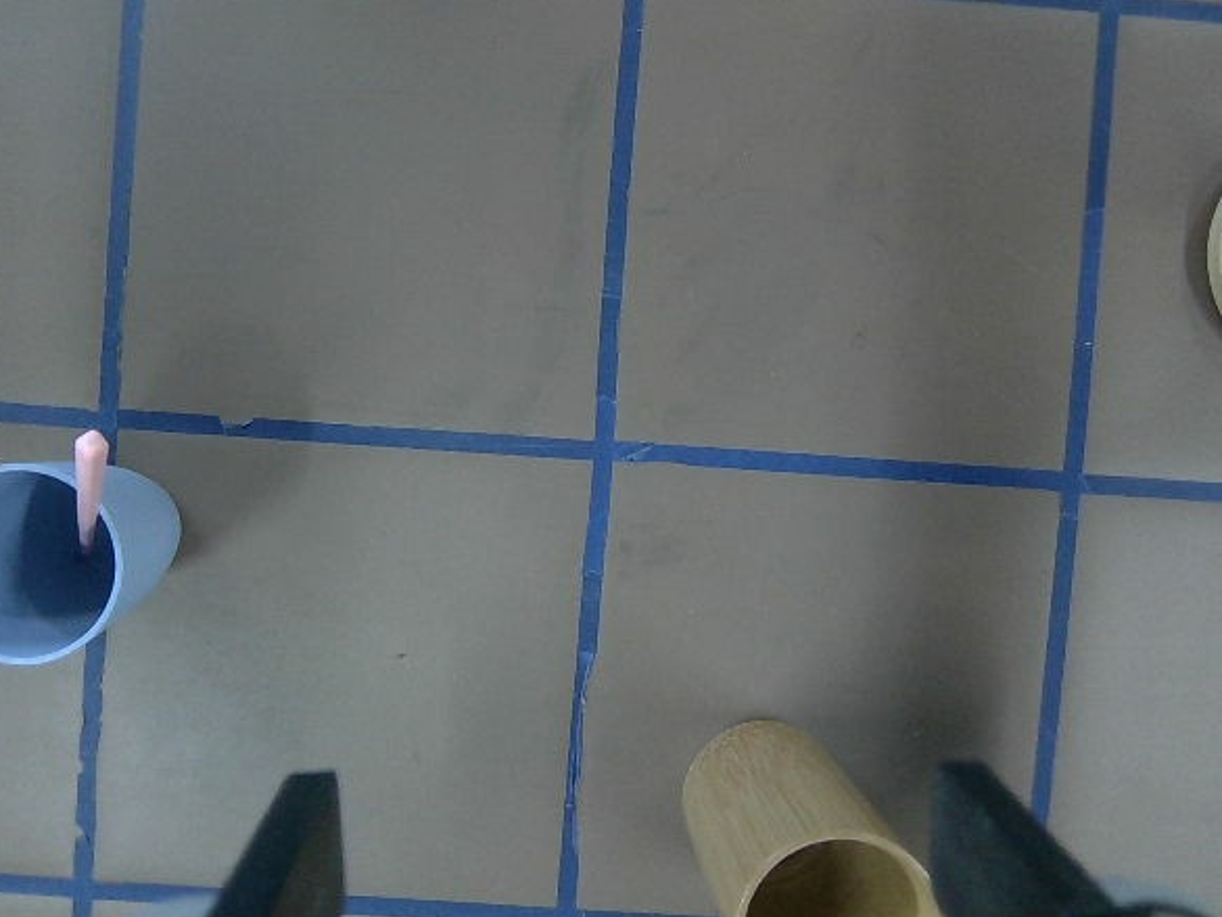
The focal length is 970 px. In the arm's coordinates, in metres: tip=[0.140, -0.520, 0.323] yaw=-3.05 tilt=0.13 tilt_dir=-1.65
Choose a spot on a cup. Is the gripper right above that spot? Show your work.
Cup: pixel (13, 588)
Spot straight below the gripper: (571, 567)
Offset right in the picture ≈ -0.245 m
Offset up in the picture ≈ 0.003 m
Picture right, in the arm's axes = (cos(yaw), sin(yaw)) = (cos(-3.05), sin(-3.05)) = (-0.996, -0.091)
Picture up, in the arm's axes = (-sin(yaw), cos(yaw)) = (0.091, -0.996)
Move = offset right × picture right + offset up × picture up = -0.245 × (-0.996, -0.091) + 0.003 × (0.091, -0.996) = (0.244, 0.019) m
Target = tip + move = (0.140, -0.520) + (0.244, 0.019) = (0.384, -0.501) m
Length of the move = √(0.244² + 0.019²) = 0.245 m
Lined up (within 0.02 m)? 0.245 ≥ 0.02, so no
